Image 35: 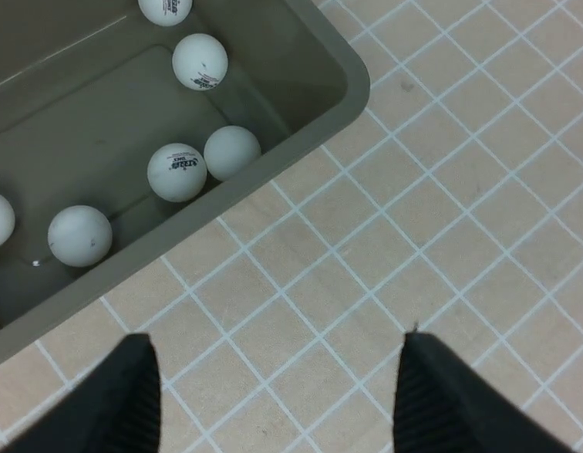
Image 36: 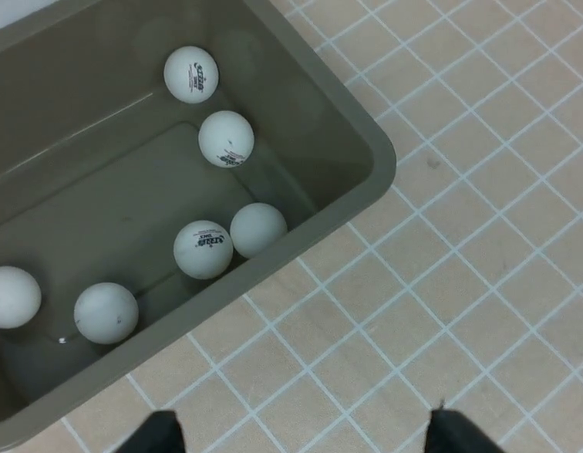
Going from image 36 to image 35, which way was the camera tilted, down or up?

down

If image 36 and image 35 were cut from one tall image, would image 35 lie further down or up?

down

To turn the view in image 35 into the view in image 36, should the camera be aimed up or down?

up

